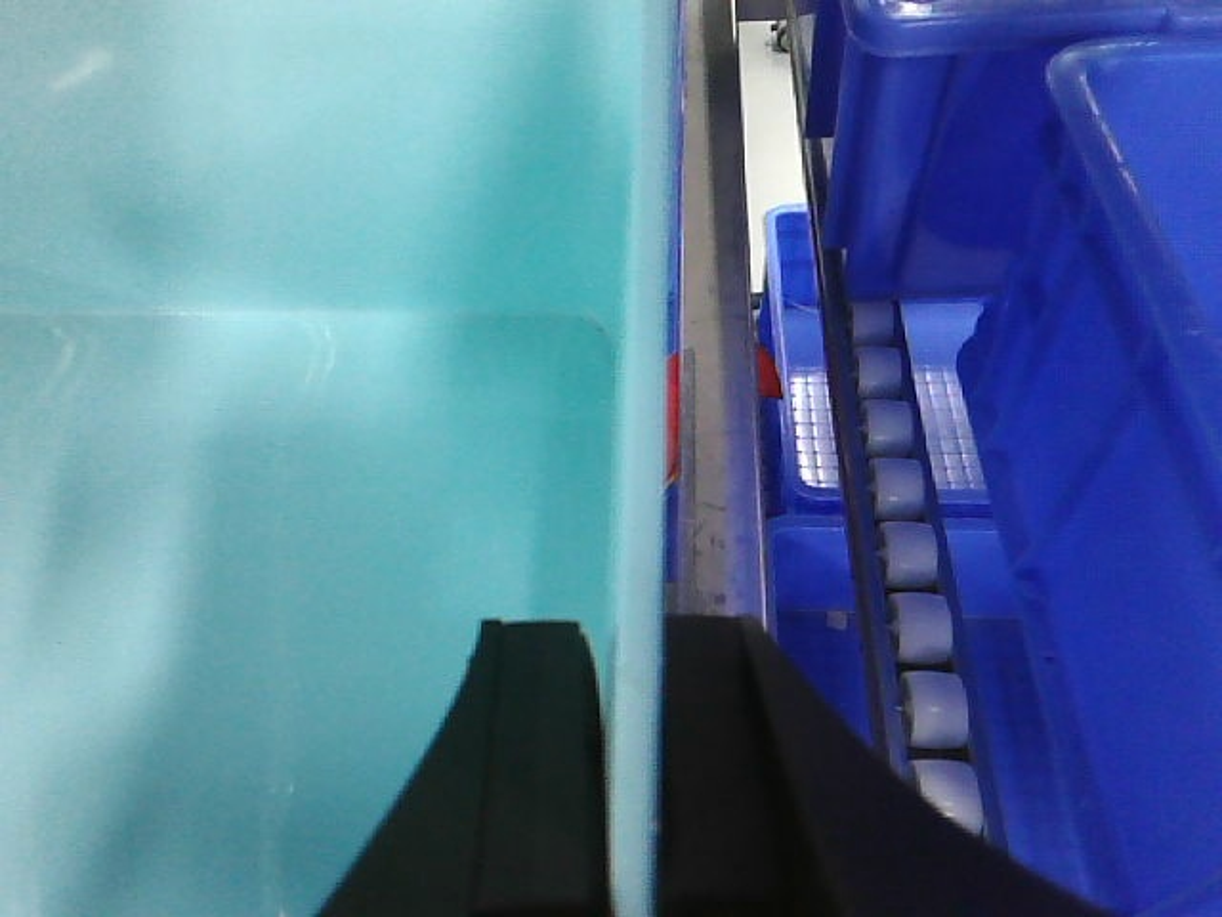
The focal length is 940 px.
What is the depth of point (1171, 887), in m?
0.279
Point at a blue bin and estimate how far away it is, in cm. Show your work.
Location: (1093, 362)
Endpoints: (1091, 44), (1091, 868)
Size in the image = 868 - 44 = 824 px
True size ≈ 29.2 cm
Distance from the camera = focal length × true size / size in the image = 940 × 29.2 / 824 = 33.3 cm
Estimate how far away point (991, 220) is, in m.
0.466
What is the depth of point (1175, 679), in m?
0.283
